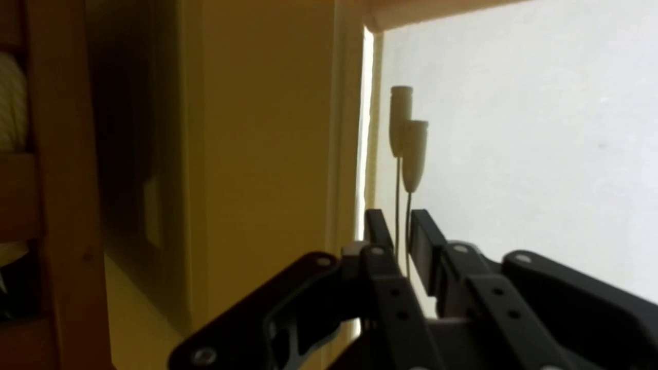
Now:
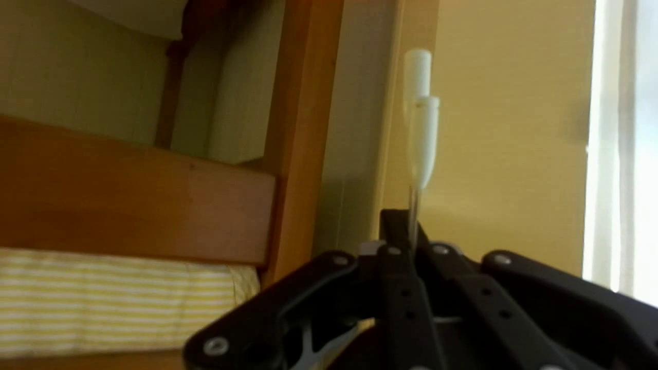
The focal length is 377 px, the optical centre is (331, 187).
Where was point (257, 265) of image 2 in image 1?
[13, 47]
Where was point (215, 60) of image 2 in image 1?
out of view
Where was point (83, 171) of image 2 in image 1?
out of view
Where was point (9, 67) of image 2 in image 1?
out of view
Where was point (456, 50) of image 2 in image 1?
out of view
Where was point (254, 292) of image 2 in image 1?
[18, 81]
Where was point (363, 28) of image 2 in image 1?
out of view
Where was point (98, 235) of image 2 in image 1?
out of view
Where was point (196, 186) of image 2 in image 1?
out of view
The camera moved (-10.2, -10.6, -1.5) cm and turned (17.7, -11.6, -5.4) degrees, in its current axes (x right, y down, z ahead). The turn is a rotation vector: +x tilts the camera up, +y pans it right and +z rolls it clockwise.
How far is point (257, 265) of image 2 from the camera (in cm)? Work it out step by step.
In image 1: (13, 47)
Lens distortion: small
With the camera's turn undone = (13, 47) rotated by (-17.7, 11.6, 5.4) degrees = (147, 158)
Disparity in x = 147 - 257 = -110 px
Pixels from centre = 147 - 331 = -184 px
Depth = (focal length × move right - pixels from centre × move ahead) / disparity = (377 × (-10.2) - (-184) × (-1.5)) / (-110) = (-3845.4 - 276) / (-110) = -4121.4 / (-110) = 37.5 cm
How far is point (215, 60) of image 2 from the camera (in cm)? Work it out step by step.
In image 1: out of view, so can't triangulate
Estimated depth ≈ 138.6 cm
